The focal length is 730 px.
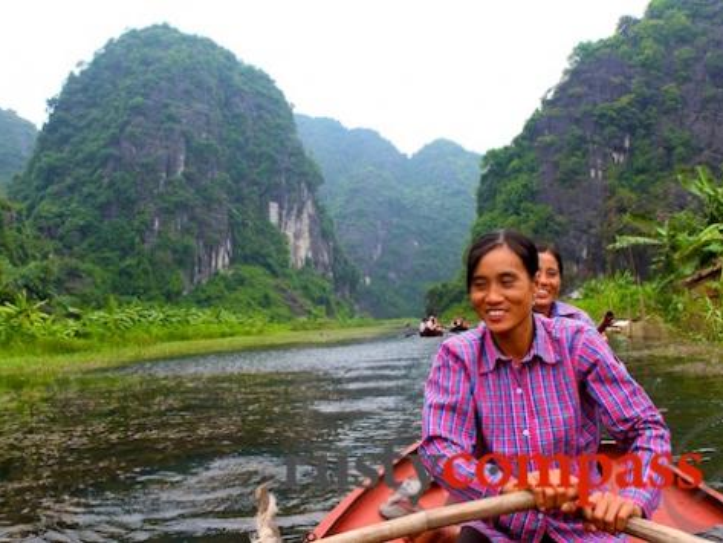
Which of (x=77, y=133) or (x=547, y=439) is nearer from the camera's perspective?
(x=547, y=439)

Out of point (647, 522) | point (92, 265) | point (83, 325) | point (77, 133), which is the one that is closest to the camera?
point (647, 522)

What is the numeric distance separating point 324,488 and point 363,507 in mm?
1593

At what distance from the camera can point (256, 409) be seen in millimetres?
8325

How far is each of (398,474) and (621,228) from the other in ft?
112

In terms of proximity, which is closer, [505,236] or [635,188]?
[505,236]

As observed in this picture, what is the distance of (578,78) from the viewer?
2092 inches

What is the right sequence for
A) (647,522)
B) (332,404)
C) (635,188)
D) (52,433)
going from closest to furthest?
(647,522)
(52,433)
(332,404)
(635,188)

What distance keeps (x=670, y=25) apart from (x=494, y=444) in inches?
2154

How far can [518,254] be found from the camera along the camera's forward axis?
2078mm

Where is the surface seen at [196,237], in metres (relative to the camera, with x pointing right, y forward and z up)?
(-14.71, 64.70, 2.99)

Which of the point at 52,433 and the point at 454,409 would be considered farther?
the point at 52,433

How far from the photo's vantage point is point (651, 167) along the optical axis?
45068 mm

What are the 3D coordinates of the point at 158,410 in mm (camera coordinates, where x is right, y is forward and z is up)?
(-2296, 8186, -1571)

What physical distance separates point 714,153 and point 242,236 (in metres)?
43.1

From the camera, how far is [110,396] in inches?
373

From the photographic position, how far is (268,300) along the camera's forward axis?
63.8 m

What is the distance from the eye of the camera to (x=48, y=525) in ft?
13.4

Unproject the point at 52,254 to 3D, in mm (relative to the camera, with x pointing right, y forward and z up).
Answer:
(-21808, 50900, 1185)

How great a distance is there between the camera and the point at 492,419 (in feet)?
6.97

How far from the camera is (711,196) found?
13664mm

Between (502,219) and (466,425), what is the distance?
164ft

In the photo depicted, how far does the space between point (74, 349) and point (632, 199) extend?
31472 millimetres
